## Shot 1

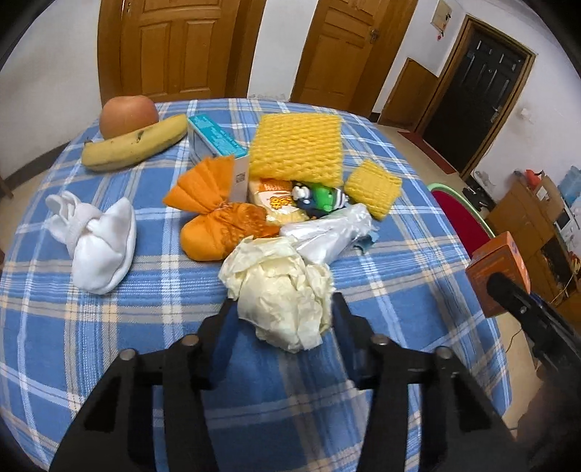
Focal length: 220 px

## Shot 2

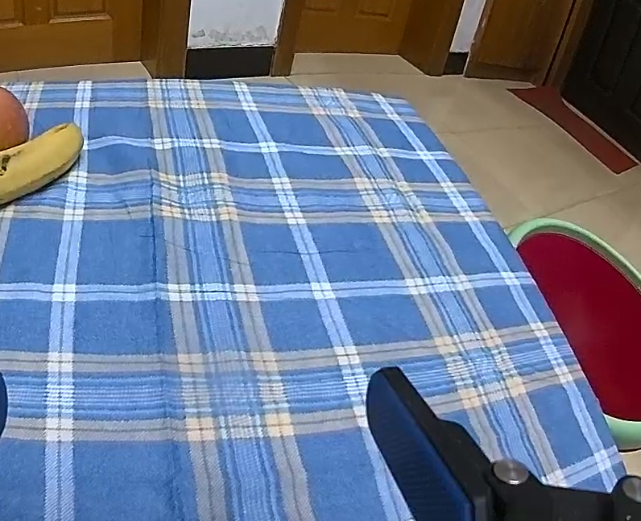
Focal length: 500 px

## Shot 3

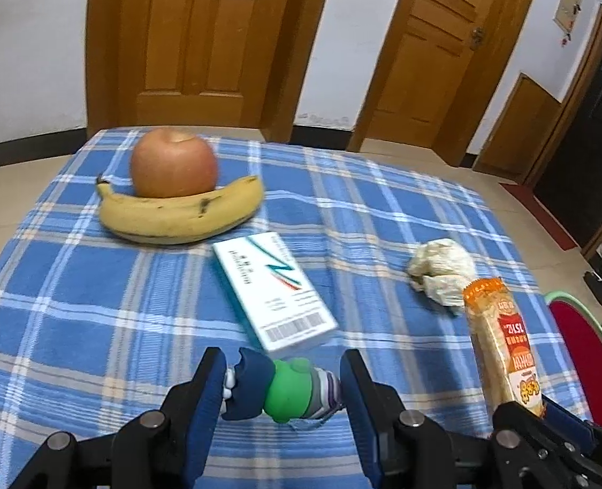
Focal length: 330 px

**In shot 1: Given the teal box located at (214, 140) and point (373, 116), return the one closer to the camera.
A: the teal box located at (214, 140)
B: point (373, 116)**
A

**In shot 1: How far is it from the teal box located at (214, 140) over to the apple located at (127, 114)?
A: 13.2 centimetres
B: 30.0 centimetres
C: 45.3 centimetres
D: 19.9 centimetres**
A

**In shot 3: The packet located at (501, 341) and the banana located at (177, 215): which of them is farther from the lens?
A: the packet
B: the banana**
B

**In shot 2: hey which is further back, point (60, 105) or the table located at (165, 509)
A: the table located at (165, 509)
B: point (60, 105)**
B

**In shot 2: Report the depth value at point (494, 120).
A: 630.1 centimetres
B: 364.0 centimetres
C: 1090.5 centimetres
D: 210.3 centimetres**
D

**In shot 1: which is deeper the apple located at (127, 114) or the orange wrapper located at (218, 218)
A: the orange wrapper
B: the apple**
B

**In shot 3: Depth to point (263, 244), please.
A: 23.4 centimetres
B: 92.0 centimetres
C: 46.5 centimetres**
A

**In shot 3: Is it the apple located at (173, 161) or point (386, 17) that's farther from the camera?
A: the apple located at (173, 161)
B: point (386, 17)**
B

